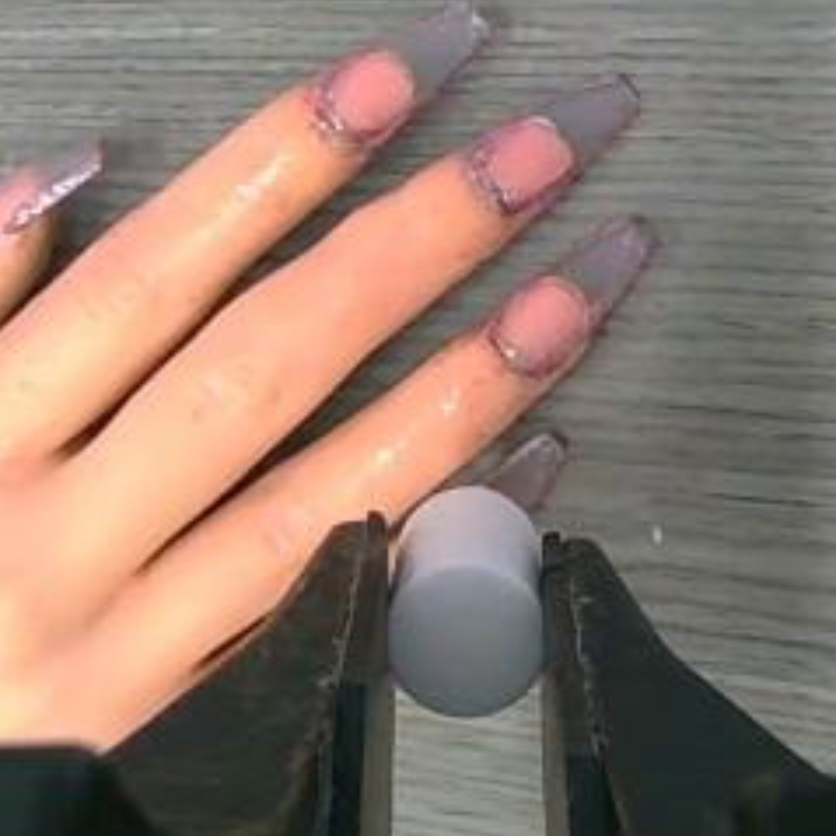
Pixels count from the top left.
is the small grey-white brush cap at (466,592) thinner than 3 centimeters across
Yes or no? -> yes
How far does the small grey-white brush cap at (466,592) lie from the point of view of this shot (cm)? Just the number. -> 12.5
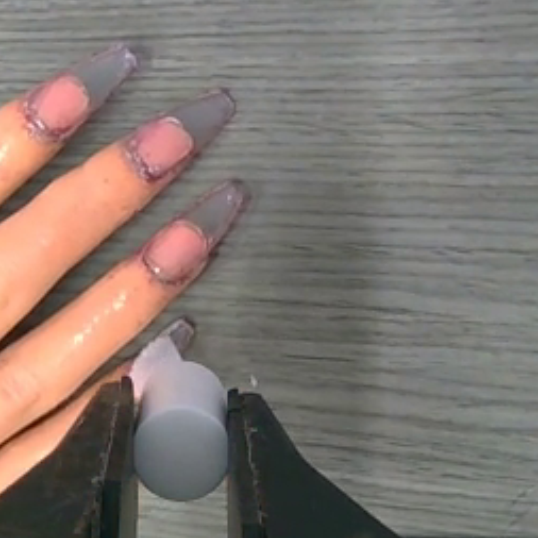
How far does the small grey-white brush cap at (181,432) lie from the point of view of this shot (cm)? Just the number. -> 12.6
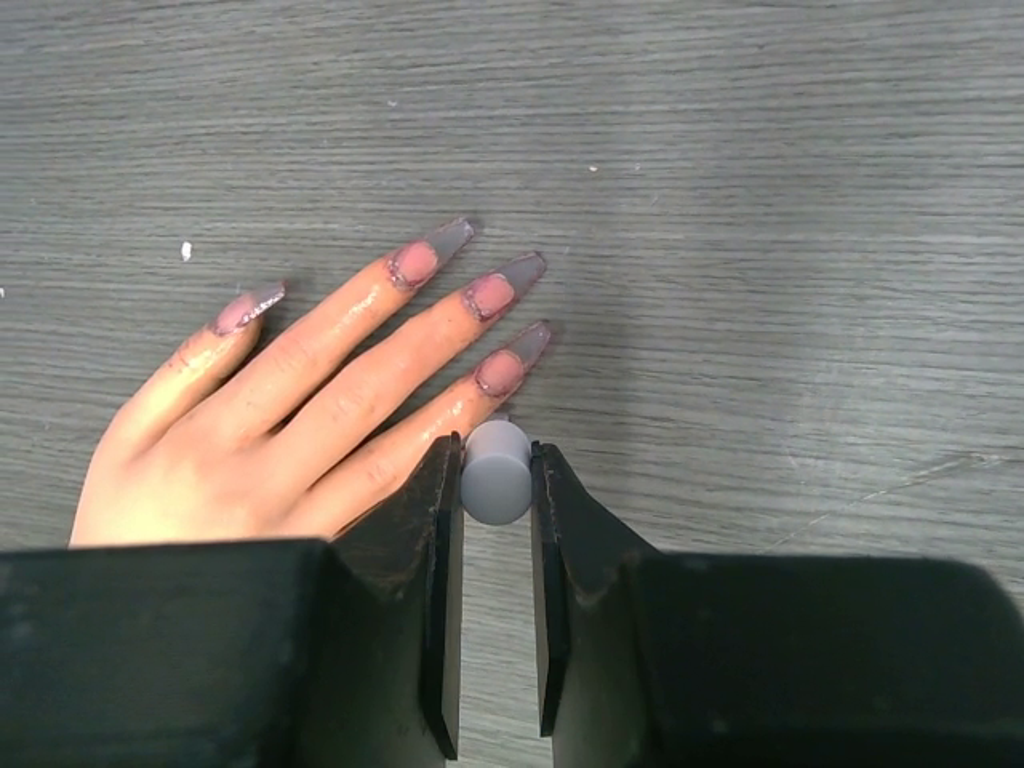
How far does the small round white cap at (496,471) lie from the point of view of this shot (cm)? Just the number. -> 12.6
